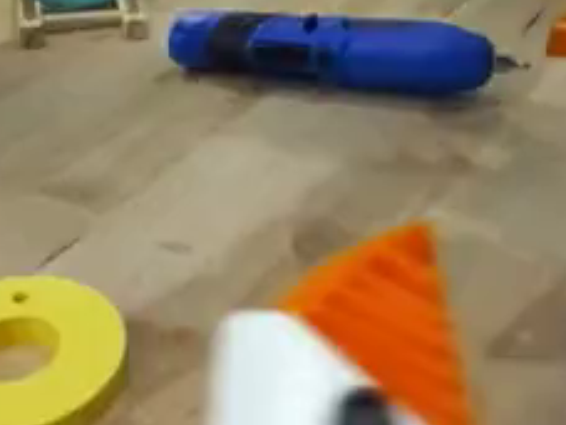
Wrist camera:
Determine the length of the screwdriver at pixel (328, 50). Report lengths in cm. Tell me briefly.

My estimate is 20.3 centimetres.

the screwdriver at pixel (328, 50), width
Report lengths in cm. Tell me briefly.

About 4.4 centimetres across.

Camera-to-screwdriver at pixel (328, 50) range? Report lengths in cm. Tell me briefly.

I'd estimate 55.6 centimetres.

